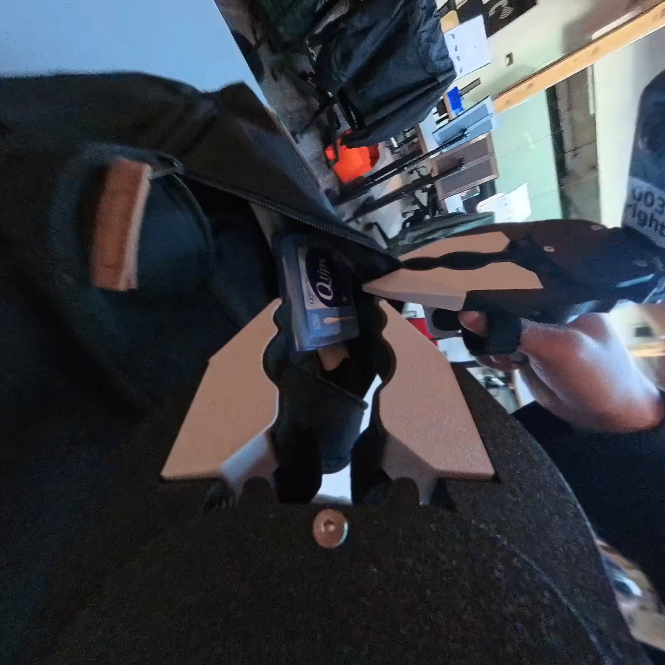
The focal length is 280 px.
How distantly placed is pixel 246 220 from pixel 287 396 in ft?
0.37

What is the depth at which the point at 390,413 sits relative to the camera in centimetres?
7.6

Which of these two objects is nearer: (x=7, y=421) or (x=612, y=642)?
(x=612, y=642)

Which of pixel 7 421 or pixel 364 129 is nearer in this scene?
pixel 7 421

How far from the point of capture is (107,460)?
14.0 cm

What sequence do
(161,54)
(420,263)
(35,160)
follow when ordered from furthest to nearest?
1. (161,54)
2. (420,263)
3. (35,160)

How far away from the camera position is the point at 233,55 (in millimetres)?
513

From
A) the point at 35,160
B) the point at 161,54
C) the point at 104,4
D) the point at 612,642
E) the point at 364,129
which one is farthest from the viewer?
the point at 364,129

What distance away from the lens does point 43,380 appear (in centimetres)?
12.2

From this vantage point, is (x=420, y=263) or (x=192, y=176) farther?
(x=420, y=263)

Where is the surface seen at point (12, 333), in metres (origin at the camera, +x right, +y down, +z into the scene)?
(-0.127, 0.000, 0.114)

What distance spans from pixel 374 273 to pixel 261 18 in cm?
261.6

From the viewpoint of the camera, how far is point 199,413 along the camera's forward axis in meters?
0.08

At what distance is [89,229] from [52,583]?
0.524 ft

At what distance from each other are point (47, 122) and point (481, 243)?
0.819 ft

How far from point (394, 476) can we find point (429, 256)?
0.15 metres

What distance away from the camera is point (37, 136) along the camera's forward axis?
0.12 m

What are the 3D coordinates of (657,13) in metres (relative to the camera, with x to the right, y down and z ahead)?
(3.360, -3.282, 2.874)

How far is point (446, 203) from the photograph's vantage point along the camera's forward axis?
2.03 m

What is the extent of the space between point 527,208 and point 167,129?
122.58 inches

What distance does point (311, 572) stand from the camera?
0.147 ft

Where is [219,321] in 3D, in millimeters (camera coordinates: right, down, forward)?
(-60, -6, 152)

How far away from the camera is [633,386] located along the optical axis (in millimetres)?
174
